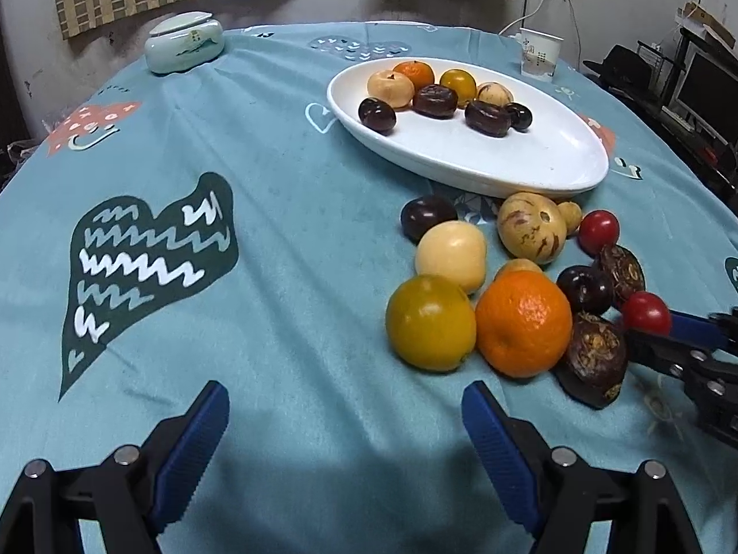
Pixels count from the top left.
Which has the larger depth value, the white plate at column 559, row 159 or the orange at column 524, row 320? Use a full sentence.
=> Of the white plate at column 559, row 159 and the orange at column 524, row 320, the more remote from the camera is the white plate.
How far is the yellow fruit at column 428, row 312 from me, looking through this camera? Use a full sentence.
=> From where the picture was taken, the yellow fruit at column 428, row 312 is about 14 cm away.
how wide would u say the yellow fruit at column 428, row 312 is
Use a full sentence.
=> The breadth of the yellow fruit at column 428, row 312 is about 4 cm.
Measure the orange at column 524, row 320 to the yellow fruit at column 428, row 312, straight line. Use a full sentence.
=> The segment joining the orange at column 524, row 320 and the yellow fruit at column 428, row 312 has a length of 4 cm.
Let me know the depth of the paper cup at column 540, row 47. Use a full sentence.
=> Along the camera's viewing axis, the paper cup at column 540, row 47 is 37 cm out.
